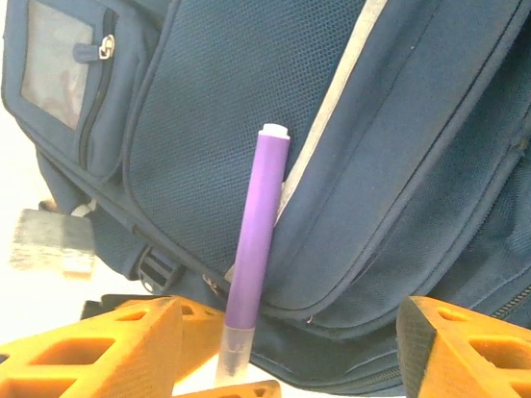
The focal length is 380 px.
With respect to the gripper tips, the lateral displacement of the purple pen at pixel <252, 239> is 0.02 meters to the left.
Along the gripper's pointing direction, the bag at pixel <417, 94> lies ahead of the fingertips by 0.08 meters.
To center the bag at pixel <417, 94> on the tool axis, the gripper moves 0.05 meters to the right and 0.03 meters up.
The forward distance from the fingertips along the gripper's pointing direction to the purple pen at pixel <252, 239> is 0.08 meters.
